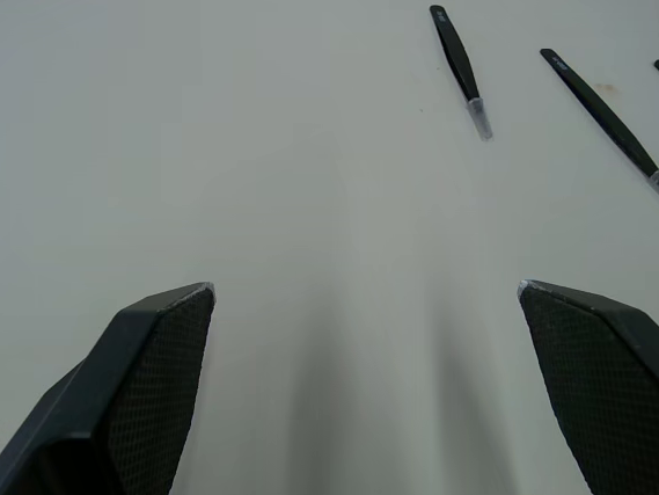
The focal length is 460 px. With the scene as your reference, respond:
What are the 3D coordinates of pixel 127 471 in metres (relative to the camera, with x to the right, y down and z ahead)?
(-0.027, 0.030, 0.060)

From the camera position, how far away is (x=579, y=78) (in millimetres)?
228

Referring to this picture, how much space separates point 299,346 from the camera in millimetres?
139

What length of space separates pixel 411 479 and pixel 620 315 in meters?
0.073

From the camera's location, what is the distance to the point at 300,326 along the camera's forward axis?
0.144 metres

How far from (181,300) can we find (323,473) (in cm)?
6.5

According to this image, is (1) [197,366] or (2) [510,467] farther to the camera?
(2) [510,467]

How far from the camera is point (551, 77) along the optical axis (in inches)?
9.32

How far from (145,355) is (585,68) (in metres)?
0.265

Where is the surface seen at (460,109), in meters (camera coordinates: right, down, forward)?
(0.062, -0.065, 0.216)

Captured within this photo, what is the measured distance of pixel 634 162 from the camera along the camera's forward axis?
19.8 centimetres

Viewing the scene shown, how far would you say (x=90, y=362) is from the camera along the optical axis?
0.063 m

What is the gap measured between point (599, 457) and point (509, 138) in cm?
16.1

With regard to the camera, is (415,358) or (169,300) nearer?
(169,300)

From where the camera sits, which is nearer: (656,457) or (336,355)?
(656,457)

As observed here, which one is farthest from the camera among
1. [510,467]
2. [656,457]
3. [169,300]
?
[510,467]

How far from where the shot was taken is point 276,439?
12.1 centimetres

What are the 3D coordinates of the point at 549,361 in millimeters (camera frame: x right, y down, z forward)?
(43, 22, 89)

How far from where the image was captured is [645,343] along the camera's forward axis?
66 millimetres

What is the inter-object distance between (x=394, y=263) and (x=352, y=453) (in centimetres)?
6.5

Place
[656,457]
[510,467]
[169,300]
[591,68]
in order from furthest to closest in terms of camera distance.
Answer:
[591,68] > [510,467] > [169,300] > [656,457]

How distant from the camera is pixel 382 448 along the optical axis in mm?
123
